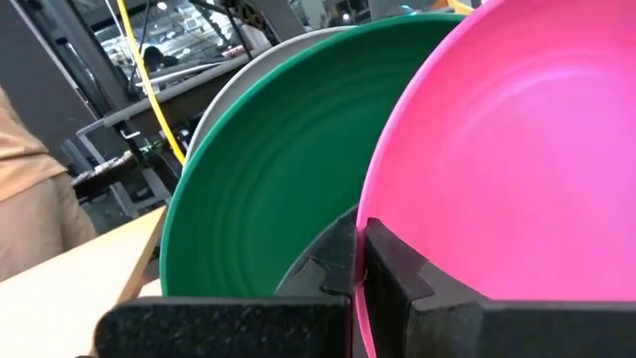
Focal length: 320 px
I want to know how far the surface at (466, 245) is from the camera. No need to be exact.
13 centimeters.
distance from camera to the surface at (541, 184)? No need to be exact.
13 centimeters.
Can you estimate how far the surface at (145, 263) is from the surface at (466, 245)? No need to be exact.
74 centimeters.
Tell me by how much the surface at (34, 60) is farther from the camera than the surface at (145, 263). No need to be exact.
152 centimeters.
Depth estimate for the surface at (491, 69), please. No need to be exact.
12 centimeters.
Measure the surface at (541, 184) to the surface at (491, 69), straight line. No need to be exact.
5 centimeters.
